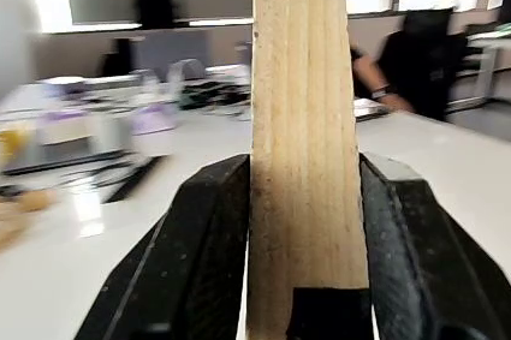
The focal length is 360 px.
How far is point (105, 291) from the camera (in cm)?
5.6
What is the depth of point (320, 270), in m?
0.085
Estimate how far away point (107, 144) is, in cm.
86.5
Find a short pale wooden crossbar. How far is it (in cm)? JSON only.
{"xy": [305, 45], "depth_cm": 10.5}
